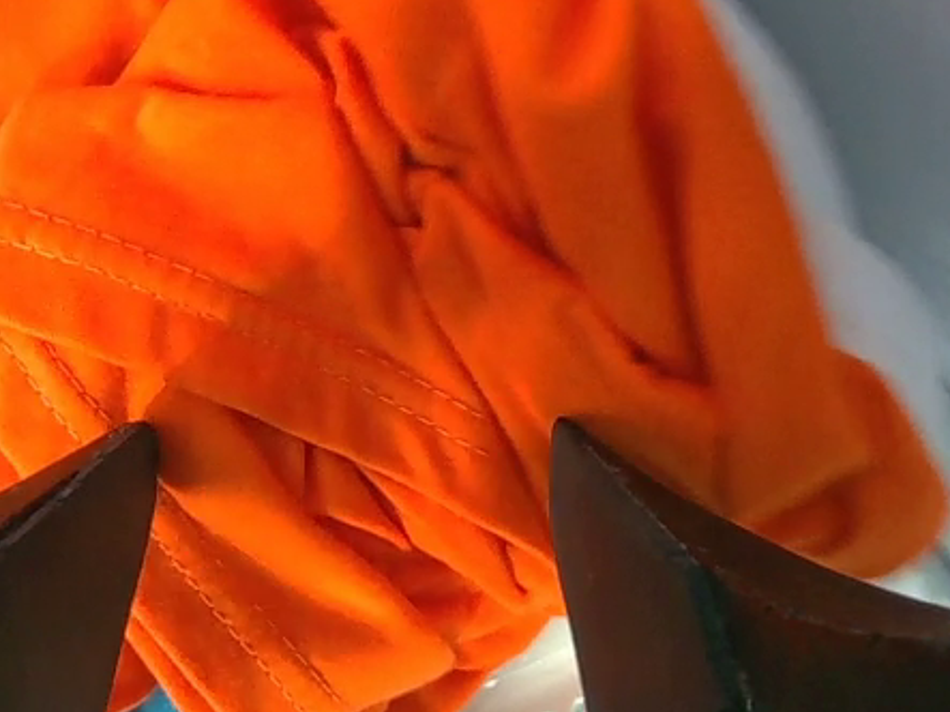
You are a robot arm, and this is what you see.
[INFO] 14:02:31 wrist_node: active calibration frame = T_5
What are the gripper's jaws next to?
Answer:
The gripper's jaws are next to the crumpled orange cloth.
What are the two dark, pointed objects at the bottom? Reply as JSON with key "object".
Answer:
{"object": "gripper jaws"}
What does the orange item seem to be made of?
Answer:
Fabric
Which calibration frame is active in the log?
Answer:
The active calibration frame is T_5.
